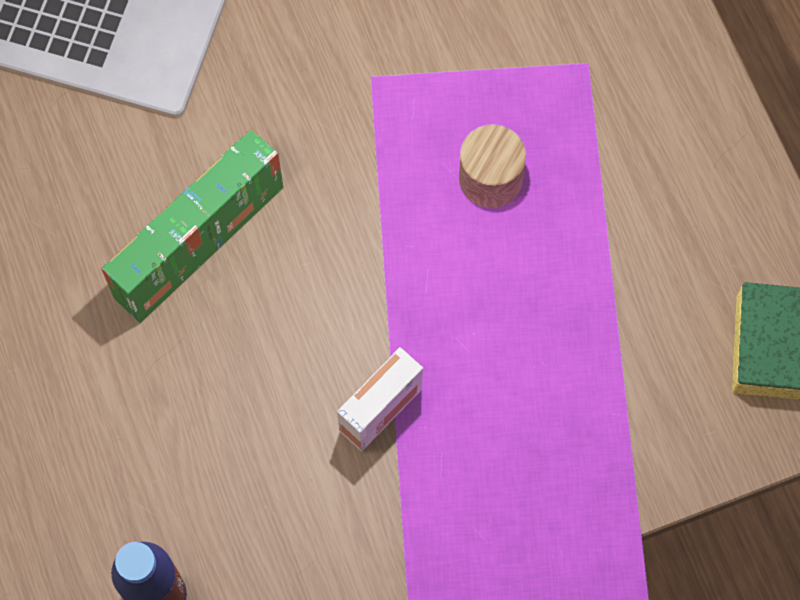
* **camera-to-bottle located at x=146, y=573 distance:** 1.49 m.
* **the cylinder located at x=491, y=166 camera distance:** 1.70 m.
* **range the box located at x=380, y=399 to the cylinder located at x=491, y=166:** 0.24 m.
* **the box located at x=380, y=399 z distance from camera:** 1.62 m.
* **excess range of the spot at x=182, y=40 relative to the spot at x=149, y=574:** 0.30 m.
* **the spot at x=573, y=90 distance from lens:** 1.78 m.
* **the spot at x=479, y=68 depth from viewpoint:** 1.79 m.
